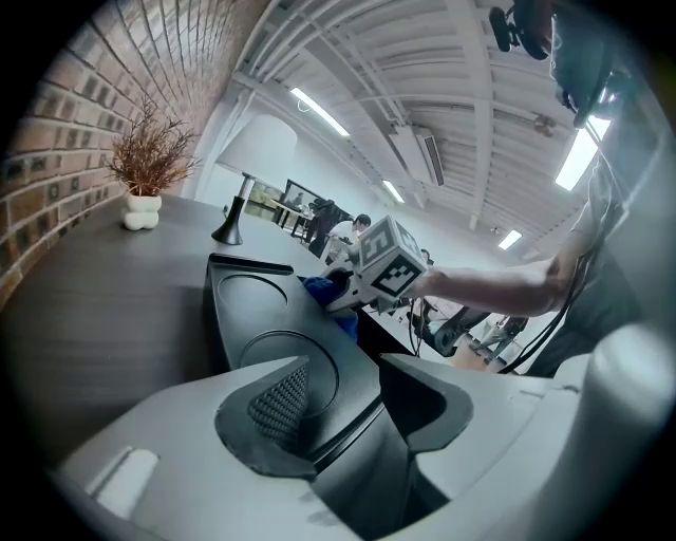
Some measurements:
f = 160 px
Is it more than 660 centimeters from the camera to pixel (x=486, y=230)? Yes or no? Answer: no
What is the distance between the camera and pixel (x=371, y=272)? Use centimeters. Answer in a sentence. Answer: From where the picture was taken, pixel (x=371, y=272) is about 18.2 centimeters away.
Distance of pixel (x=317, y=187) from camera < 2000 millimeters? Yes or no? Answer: no
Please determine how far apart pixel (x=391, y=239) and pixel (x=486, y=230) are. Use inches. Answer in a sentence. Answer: distance from pixel (x=391, y=239) to pixel (x=486, y=230) is roughly 201.2 inches
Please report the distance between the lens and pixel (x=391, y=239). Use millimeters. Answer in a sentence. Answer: Looking through the camera, pixel (x=391, y=239) is about 177 millimeters away.
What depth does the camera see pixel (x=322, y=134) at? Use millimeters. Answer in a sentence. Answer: Pixel (x=322, y=134) appears at a camera distance of 2681 millimeters.
